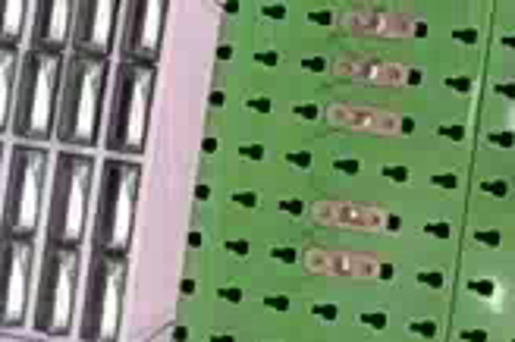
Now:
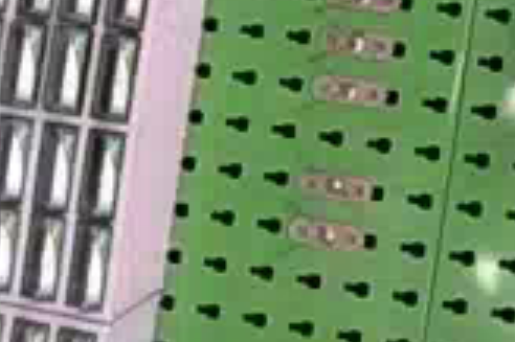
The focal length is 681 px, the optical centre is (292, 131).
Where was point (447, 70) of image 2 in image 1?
[463, 97]
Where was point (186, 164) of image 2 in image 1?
[200, 192]
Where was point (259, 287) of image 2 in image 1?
[273, 317]
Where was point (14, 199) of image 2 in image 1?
[27, 230]
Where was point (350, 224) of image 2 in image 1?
[366, 253]
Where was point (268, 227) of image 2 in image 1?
[282, 256]
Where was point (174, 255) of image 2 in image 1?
[187, 285]
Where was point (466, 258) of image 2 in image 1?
[484, 288]
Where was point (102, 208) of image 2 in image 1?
[117, 240]
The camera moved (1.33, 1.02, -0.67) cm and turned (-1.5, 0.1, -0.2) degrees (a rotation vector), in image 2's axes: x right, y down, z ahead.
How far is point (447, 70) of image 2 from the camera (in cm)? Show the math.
In image 1: (463, 97)
Lens distortion: small
With the camera's turn undone = (463, 97) rotated by (1.5, -0.1, 0.2) degrees = (462, 80)
Disparity in x = 462 - 447 = 15 px
Pixels from centre = 462 - 292 = 170 px
Depth = (focal length · move right - pixels from centre · move ahead) / disparity = (681 · 1.33 - 170 · (-0.67)) / 15 = (905.73 - (-113.9)) / 15 = 1019.63 / 15 = 68.0 cm
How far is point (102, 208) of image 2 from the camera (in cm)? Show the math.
In image 1: (117, 240)
Lens distortion: small
With the camera's turn undone = (117, 240) rotated by (1.5, -0.1, 0.2) degrees = (116, 221)
Disparity in x = 116 - 102 = 14 px
Pixels from centre = 116 - 292 = -176 px
Depth = (focal length · move right - pixels from centre · move ahead) / disparity = (681 · 1.33 - (-176) · (-0.67)) / 14 = (905.73 - 117.92) / 14 = 787.81 / 14 = 56.3 cm
